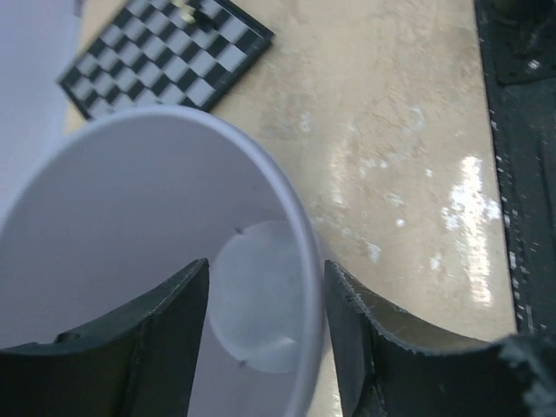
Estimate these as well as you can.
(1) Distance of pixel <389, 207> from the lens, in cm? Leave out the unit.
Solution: 41.7
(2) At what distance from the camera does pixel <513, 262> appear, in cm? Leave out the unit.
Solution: 36.0
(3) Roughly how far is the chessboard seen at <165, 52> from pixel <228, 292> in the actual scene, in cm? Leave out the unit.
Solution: 40.9
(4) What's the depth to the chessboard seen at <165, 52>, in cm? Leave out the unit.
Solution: 56.4
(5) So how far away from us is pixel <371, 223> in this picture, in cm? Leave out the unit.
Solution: 41.9
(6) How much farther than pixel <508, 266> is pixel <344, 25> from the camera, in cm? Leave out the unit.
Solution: 12.6
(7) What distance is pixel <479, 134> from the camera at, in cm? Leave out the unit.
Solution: 40.2
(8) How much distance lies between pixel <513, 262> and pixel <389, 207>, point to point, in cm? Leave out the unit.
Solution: 14.3
